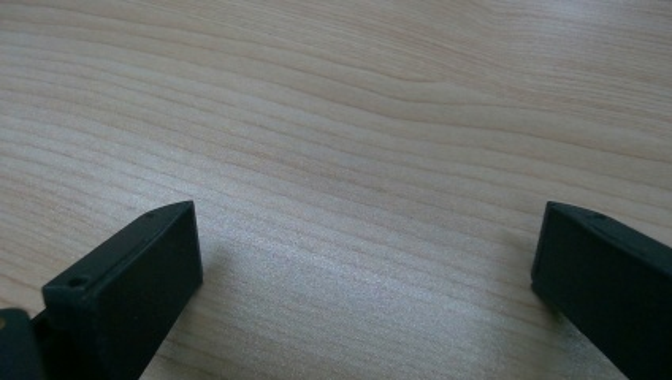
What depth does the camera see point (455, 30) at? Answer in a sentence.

Point (455, 30) sits 14.1 cm from the camera.

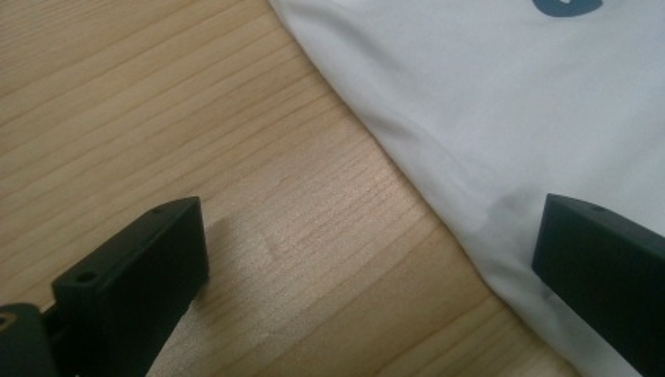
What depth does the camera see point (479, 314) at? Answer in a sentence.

Point (479, 314) sits 9.5 cm from the camera.

